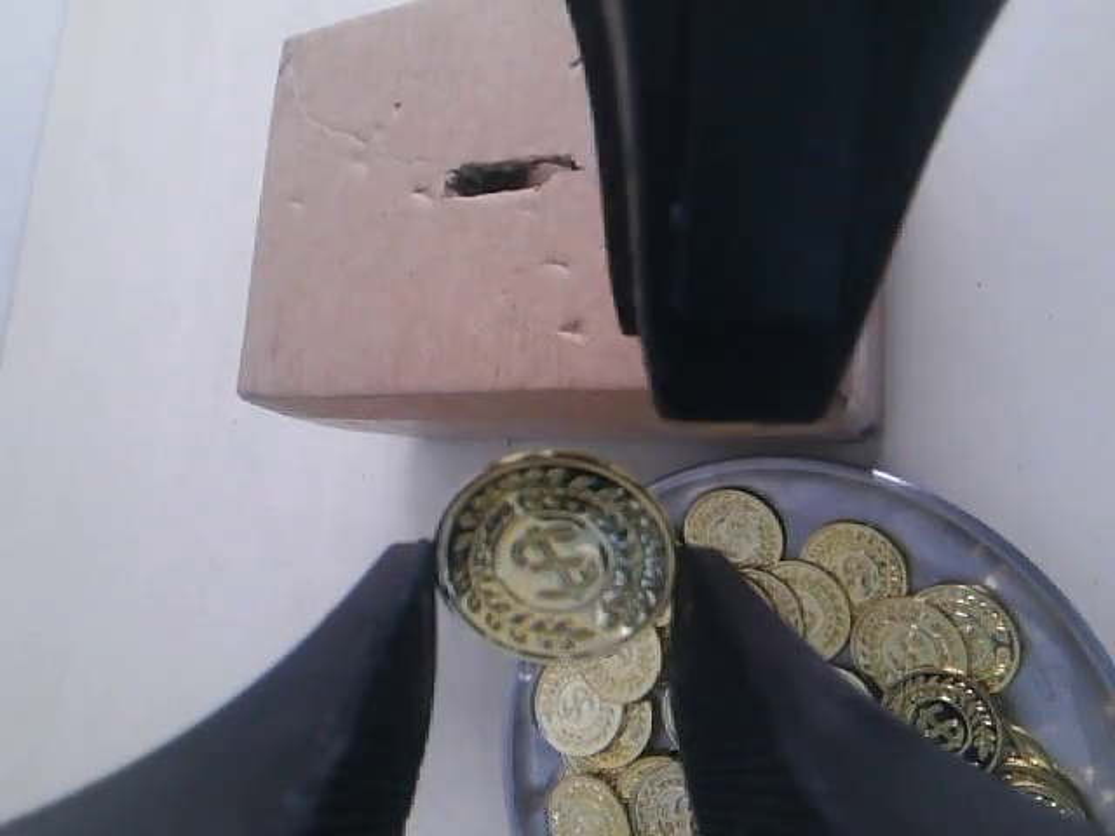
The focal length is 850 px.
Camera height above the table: 30 cm
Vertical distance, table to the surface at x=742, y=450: 0 cm
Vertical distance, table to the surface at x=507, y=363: 11 cm
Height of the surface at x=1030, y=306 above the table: 0 cm
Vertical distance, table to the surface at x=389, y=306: 11 cm
